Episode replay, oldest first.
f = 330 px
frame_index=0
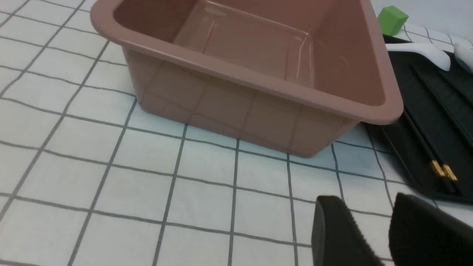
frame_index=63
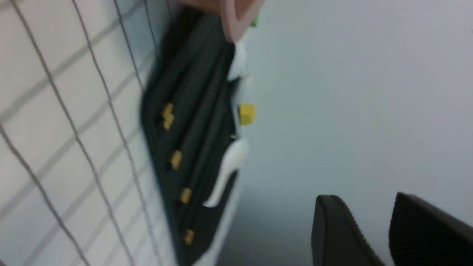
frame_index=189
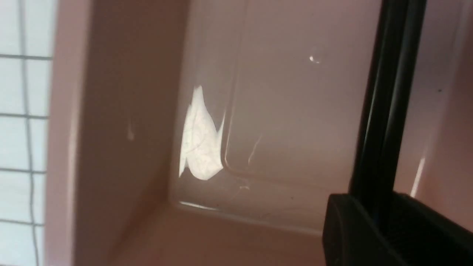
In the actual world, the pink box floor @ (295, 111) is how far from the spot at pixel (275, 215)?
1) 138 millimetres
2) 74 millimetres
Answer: 2
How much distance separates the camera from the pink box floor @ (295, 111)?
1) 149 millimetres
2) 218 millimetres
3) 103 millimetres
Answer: 2
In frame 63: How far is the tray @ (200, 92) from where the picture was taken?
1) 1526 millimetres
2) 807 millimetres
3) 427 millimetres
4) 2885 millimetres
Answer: 3
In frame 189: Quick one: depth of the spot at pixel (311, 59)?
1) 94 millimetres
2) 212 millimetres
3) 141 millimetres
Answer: 2
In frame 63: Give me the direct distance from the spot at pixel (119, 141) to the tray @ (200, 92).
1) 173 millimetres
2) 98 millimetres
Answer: 1
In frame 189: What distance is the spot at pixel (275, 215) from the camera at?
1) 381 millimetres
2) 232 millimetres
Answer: 2
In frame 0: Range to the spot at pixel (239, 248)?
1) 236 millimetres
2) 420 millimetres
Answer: 1
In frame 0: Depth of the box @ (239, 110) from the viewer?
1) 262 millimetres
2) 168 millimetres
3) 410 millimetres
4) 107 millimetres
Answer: 1
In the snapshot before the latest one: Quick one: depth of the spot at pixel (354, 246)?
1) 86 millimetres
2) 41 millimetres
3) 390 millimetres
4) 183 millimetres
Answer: 1
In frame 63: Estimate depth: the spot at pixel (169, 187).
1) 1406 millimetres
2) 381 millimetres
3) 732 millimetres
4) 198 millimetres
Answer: 2
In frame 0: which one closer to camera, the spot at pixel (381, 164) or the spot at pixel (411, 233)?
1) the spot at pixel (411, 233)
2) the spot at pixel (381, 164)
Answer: 1
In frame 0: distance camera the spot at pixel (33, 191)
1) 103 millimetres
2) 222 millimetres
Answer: 2
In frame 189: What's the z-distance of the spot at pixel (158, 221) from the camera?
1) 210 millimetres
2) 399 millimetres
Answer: 1
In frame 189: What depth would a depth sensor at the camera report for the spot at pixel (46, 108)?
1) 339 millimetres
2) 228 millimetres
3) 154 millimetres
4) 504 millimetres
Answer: 2
